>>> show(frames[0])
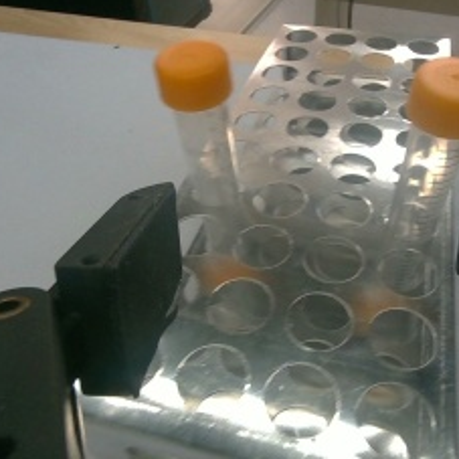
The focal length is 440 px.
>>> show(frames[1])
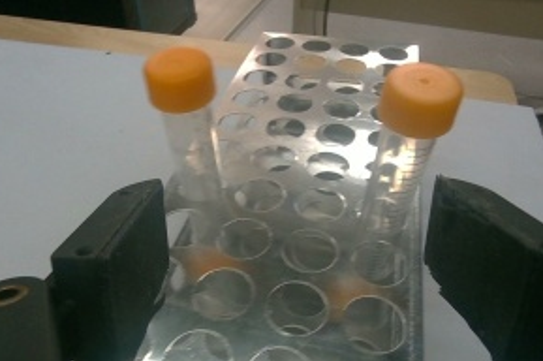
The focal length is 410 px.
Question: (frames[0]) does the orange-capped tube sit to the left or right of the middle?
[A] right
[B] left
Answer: A

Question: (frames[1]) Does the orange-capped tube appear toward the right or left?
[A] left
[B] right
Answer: B

